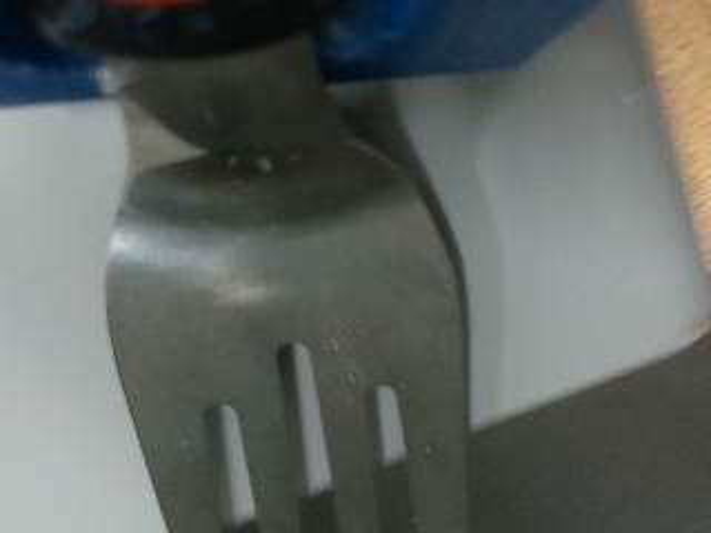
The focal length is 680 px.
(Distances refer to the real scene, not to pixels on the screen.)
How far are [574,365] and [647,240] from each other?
2.1 cm

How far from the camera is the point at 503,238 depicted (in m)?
0.090

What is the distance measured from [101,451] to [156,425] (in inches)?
0.63

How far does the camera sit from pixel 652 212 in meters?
0.091

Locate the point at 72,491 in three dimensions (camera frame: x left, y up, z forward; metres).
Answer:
(0.042, -0.033, 0.099)

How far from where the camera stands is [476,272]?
92 millimetres

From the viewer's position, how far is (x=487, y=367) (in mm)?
98

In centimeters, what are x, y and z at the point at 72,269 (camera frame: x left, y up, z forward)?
(3.7, -0.1, 8.5)

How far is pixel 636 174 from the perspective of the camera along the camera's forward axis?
3.51 inches

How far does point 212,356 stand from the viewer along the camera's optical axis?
83mm

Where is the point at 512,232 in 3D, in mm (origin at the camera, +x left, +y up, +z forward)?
(-19, 4, 90)

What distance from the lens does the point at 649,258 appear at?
0.094 meters

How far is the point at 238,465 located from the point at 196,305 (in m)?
0.024

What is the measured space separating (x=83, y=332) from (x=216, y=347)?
20 mm

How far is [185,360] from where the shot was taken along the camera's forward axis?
0.083 metres

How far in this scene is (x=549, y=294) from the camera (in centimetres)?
9.5
